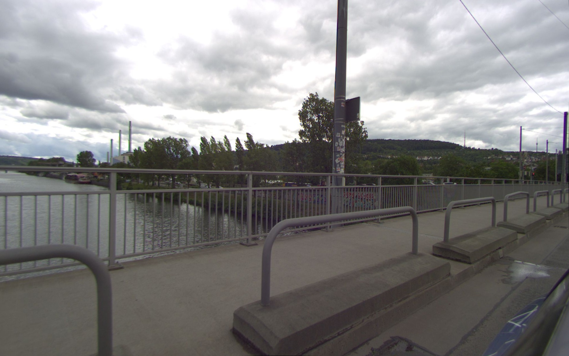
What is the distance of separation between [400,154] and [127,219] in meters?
58.7

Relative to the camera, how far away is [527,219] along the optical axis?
26.8ft

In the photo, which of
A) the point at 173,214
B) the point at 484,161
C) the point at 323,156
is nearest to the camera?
the point at 173,214

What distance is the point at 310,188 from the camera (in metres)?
6.56

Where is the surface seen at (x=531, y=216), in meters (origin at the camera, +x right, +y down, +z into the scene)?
(7.50, 1.20, 8.81)

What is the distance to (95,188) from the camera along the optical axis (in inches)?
153

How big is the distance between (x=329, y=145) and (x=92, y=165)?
59.5m

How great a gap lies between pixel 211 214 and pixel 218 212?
17cm

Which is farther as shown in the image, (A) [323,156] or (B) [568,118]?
(A) [323,156]

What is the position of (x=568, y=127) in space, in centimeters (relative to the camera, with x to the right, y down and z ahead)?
(3721, -586, 3803)

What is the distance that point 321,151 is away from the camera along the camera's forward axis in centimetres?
6512

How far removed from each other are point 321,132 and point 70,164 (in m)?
64.7

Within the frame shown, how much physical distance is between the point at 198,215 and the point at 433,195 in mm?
9112

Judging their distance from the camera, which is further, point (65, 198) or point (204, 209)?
point (204, 209)

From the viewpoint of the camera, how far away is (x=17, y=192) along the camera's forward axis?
3371 mm

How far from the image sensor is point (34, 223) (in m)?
3.38

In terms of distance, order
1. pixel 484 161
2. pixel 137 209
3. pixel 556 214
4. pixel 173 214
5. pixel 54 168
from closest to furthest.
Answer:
1. pixel 54 168
2. pixel 137 209
3. pixel 173 214
4. pixel 556 214
5. pixel 484 161

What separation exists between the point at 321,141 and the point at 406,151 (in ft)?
54.2

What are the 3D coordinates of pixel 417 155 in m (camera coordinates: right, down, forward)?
(24.94, -3.32, 53.56)

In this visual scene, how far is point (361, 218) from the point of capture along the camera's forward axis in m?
7.79

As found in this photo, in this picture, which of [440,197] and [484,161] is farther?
[484,161]

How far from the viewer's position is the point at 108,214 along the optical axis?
3.79 meters

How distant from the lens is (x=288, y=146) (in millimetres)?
72948
